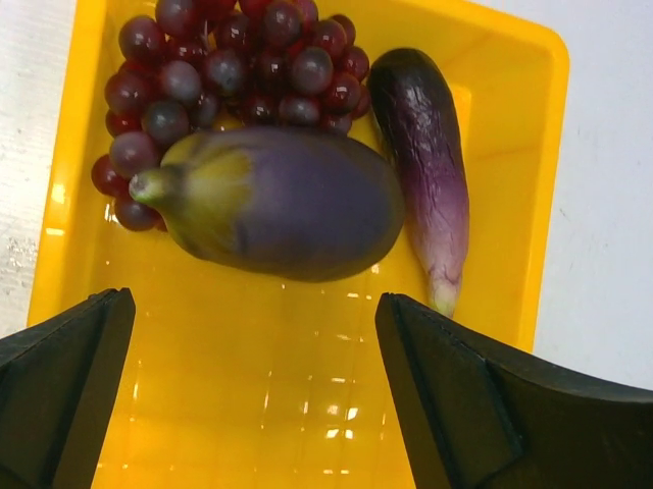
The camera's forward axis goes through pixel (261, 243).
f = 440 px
Question: in camera coordinates (x right, y up, z backward), what is the position of the grapes? use mm.
Answer: (-13, 81, -197)

